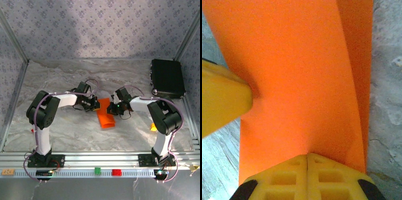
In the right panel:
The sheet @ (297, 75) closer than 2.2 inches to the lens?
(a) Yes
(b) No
(b) No
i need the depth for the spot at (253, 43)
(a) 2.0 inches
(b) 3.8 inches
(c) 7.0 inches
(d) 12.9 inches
(b) 3.8 inches
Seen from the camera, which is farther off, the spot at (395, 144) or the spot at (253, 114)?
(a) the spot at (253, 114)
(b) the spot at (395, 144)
(a) the spot at (253, 114)
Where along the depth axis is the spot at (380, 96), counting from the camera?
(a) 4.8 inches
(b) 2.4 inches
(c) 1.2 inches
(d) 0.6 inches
(b) 2.4 inches
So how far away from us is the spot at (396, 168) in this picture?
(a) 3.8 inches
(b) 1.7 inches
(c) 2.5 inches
(c) 2.5 inches
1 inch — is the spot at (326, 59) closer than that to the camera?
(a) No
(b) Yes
(a) No
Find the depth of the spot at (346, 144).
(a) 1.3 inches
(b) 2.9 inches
(b) 2.9 inches
